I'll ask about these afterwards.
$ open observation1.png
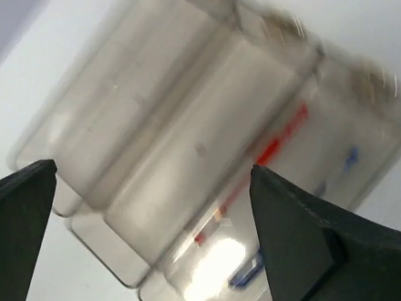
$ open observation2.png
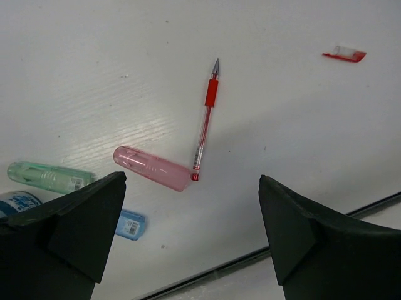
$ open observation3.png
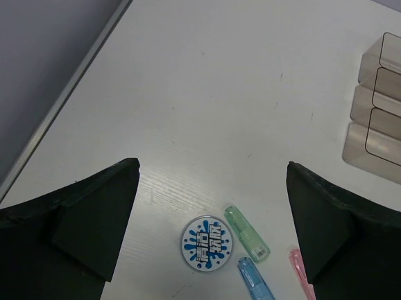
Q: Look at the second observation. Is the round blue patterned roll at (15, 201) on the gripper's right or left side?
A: left
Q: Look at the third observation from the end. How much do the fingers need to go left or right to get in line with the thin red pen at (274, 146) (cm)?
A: Just about 10.3 cm to the right.
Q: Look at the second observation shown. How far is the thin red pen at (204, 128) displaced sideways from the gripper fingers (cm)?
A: Around 1.0 cm to the right.
